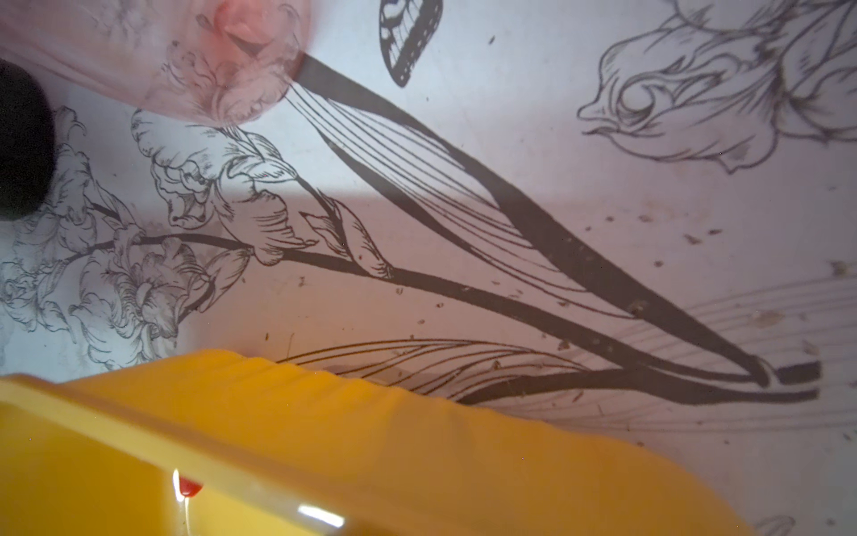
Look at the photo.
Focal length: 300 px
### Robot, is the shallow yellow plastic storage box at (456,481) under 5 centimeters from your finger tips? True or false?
True

